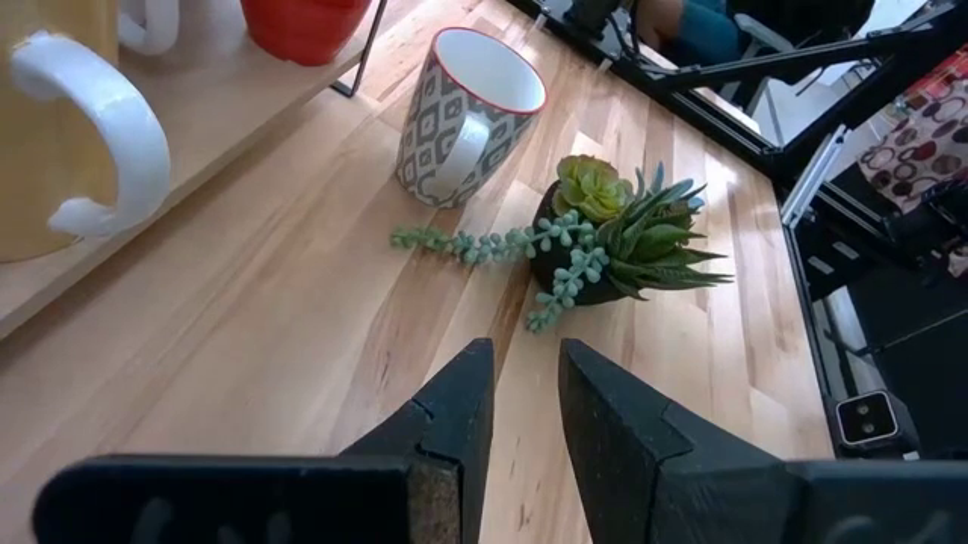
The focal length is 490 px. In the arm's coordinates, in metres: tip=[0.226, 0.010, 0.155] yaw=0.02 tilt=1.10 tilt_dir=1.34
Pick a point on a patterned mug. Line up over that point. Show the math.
Patterned mug: pixel (460, 112)
Where the gripper would land: (355, 527)
Error right in the image ≈ 0.006 m
Error up in the image ≈ 0.211 m
Image right, in the arm's axes = (cos(yaw), sin(yaw)) = (cos(0.02), sin(0.02)) = (1.000, 0.020)
Image up, in the arm's axes = (-sin(yaw), cos(yaw)) = (-0.020, 1.000)
Move = error right × image right + error up × image up = 0.006 × (1.000, 0.020) + 0.211 × (-0.020, 1.000) = (0.002, 0.211) m
Target = tip + move = (0.226, 0.010) + (0.002, 0.211) = (0.228, 0.221) m
Length of the move = √(0.002² + 0.211²) = 0.211 m
Already lined up (within 0.02 m)? 0.211 ≥ 0.02, so no
